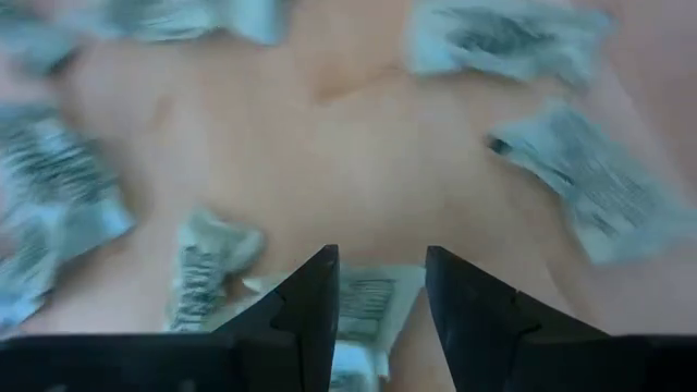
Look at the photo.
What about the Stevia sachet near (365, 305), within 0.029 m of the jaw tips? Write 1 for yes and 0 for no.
1

